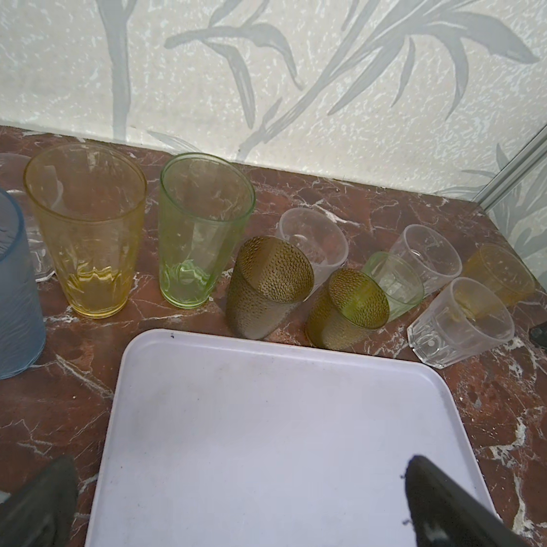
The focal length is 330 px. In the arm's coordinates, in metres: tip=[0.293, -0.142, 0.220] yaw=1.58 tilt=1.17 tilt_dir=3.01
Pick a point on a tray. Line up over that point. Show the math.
Tray: pixel (263, 440)
Where the gripper would land: (159, 534)
Gap right in the picture ≈ 0.087 m
Gap up in the picture ≈ 0.071 m
Picture right, in the arm's axes = (cos(yaw), sin(yaw)) = (cos(1.58), sin(1.58)) = (-0.009, 1.000)
Picture up, in the arm's axes = (-sin(yaw), cos(yaw)) = (-1.000, -0.009)
Move = gap right * picture right + gap up * picture up = 0.087 * (-0.009, 1.000) + 0.071 * (-1.000, -0.009) = (-0.072, 0.086) m
New position = tip + move = (0.293, -0.142) + (-0.072, 0.086) = (0.221, -0.056) m
Length of the move = sqrt((-0.072)^2 + 0.086^2) = 0.112 m
Lined up to begin with (within 0.02 m)? 0.112 >= 0.02, so no
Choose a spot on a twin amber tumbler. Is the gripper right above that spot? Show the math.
Twin amber tumbler: pixel (75, 179)
Where the gripper would land: (159, 534)
Gap right in the picture ≈ -0.116 m
Gap up in the picture ≈ 0.217 m
Picture right, in the arm's axes = (cos(yaw), sin(yaw)) = (cos(1.58), sin(1.58)) = (-0.009, 1.000)
Picture up, in the arm's axes = (-sin(yaw), cos(yaw)) = (-1.000, -0.009)
Move = gap right * picture right + gap up * picture up = -0.116 * (-0.009, 1.000) + 0.217 * (-1.000, -0.009) = (-0.216, -0.118) m
New position = tip + move = (0.293, -0.142) + (-0.216, -0.118) = (0.077, -0.260) m
Length of the move = sqrt((-0.216)^2 + (-0.118)^2) = 0.246 m
Lined up (within 0.02 m)? 0.246 >= 0.02, so no
